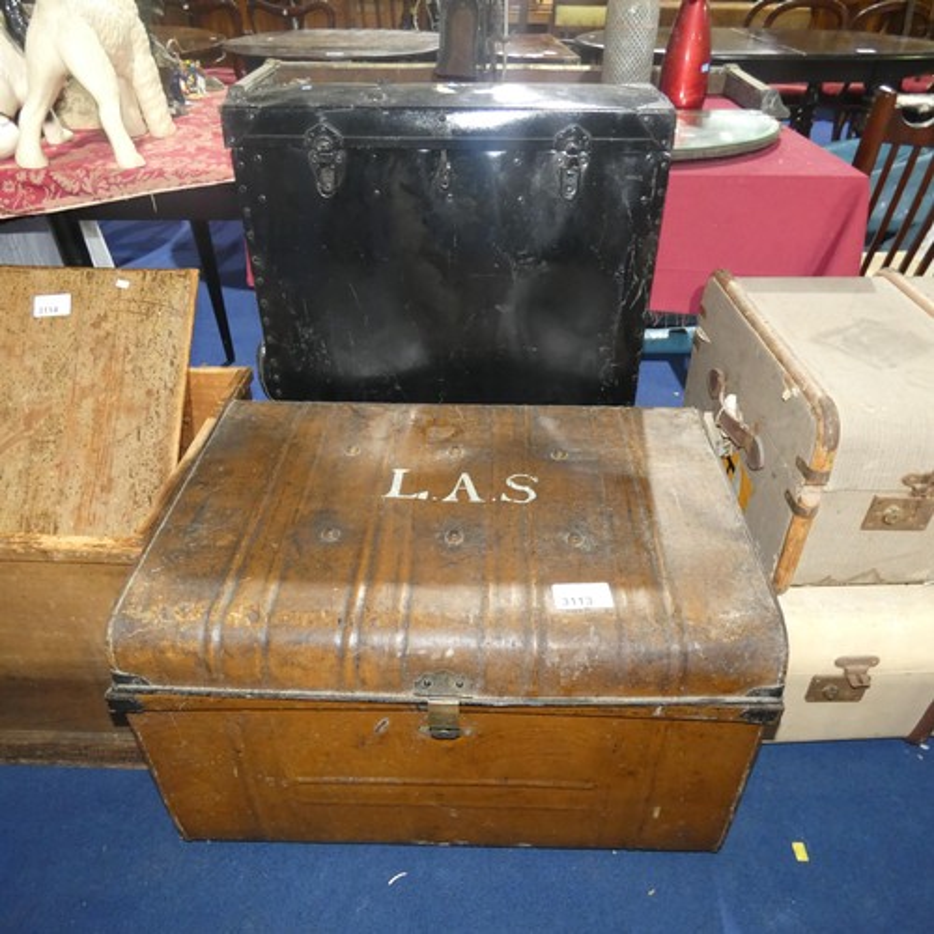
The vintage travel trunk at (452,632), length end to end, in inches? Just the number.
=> 28.0
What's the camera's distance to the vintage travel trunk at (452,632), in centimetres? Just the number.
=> 98.4
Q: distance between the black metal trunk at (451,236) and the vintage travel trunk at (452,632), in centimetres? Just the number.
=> 51.8
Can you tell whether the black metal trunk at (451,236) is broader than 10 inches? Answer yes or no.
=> Yes
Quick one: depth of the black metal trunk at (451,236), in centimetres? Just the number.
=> 123.7
